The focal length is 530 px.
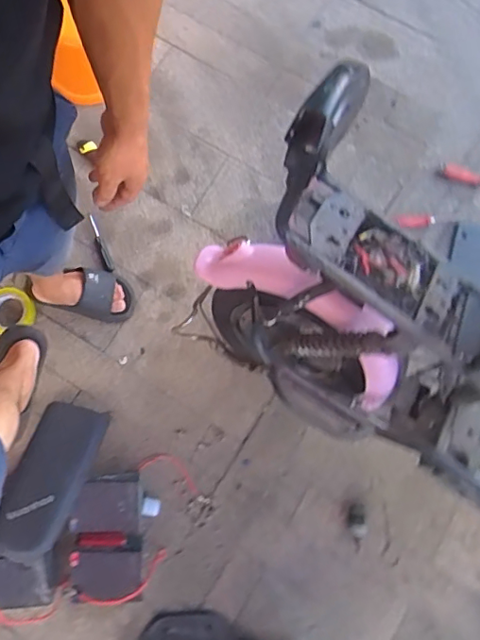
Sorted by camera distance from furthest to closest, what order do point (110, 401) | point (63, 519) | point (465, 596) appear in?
point (465, 596), point (110, 401), point (63, 519)

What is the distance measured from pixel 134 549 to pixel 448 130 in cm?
124.5

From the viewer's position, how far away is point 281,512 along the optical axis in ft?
4.120

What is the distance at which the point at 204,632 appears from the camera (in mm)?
1171

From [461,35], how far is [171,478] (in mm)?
1339

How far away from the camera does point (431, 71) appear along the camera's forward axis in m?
1.422

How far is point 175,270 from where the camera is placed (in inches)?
50.35

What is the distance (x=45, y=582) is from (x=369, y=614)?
694 millimetres

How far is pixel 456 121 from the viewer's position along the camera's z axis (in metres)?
1.439

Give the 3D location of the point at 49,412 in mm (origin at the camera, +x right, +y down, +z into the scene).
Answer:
(-435, 205, 1170)

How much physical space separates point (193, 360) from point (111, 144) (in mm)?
760

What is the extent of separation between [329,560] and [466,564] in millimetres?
287

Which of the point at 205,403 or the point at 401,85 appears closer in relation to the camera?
the point at 205,403

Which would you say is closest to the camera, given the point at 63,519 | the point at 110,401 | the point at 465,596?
the point at 63,519

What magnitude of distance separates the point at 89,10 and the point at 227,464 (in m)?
1.036

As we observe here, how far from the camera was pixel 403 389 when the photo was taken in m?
1.114

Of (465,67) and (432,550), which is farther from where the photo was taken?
(465,67)

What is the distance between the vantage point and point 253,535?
1.241m

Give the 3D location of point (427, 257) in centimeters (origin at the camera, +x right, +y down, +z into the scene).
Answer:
(28.2, -10.4, 88.8)

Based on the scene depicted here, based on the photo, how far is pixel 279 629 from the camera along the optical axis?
1223 millimetres

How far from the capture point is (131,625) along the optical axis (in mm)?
1164

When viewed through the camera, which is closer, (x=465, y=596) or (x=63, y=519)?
(x=63, y=519)

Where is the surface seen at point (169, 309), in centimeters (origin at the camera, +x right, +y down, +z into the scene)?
(-17.7, -3.0, 127.0)
